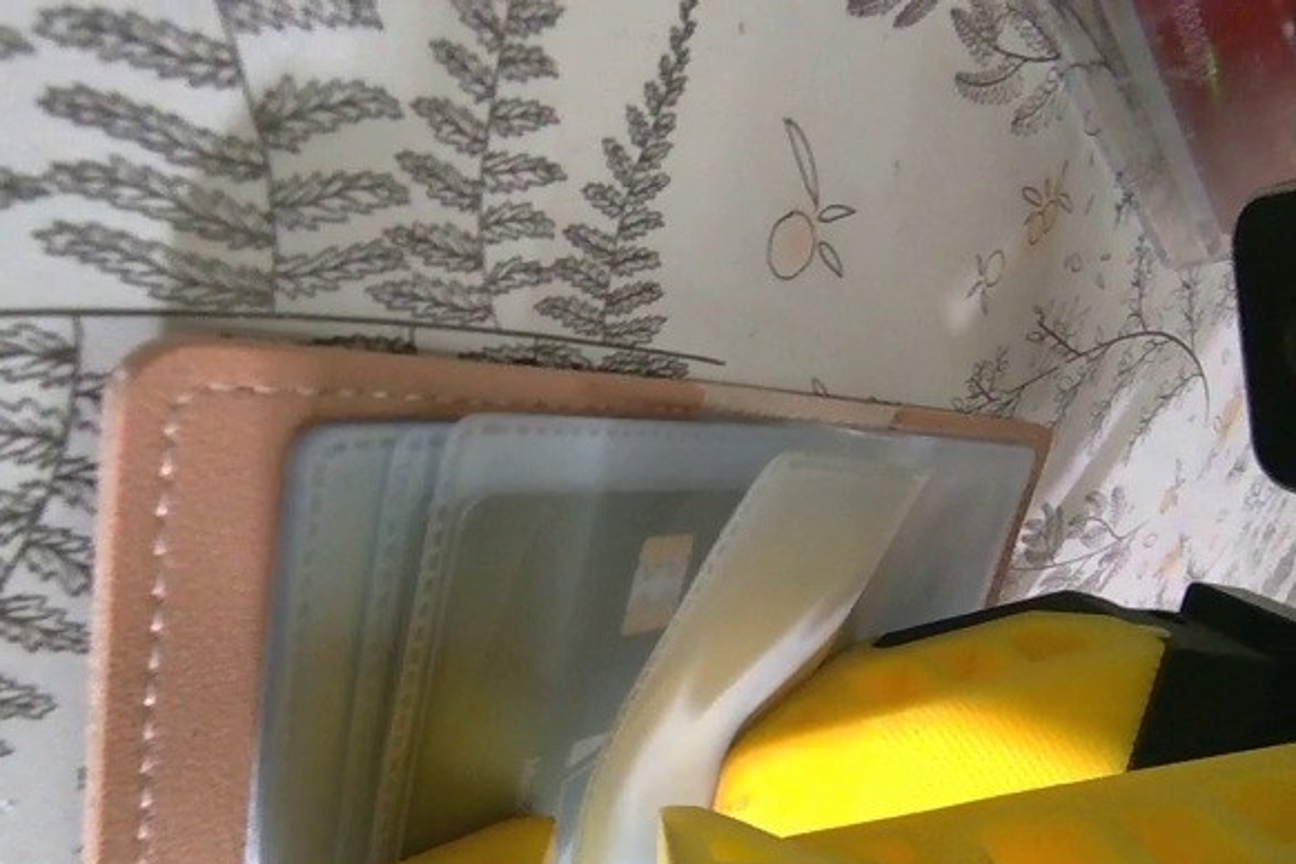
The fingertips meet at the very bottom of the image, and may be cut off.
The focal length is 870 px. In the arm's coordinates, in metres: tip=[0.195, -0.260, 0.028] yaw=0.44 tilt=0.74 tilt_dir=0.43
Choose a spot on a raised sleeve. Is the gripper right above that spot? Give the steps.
Raised sleeve: pixel (764, 580)
Going straight down, the gripper lands at: (549, 804)
Gap right in the picture ≈ 0.035 m
Gap up in the picture ≈ 0.016 m
Picture right, in the arm's axes = (cos(yaw), sin(yaw)) = (cos(0.44), sin(0.44)) = (0.905, 0.426)
Picture up, in the arm's axes = (-sin(yaw), cos(yaw)) = (-0.426, 0.905)
Move = gap right × picture right + gap up × picture up = 0.035 × (0.905, 0.426) + 0.016 × (-0.426, 0.905) = (0.025, 0.029) m
Target = tip + move = (0.195, -0.260) + (0.025, 0.029) = (0.220, -0.231) m
Distance to move = √(0.025² + 0.029²) = 0.038 m
Lined up (within 0.02 m)? 0.038 ≥ 0.02, so no
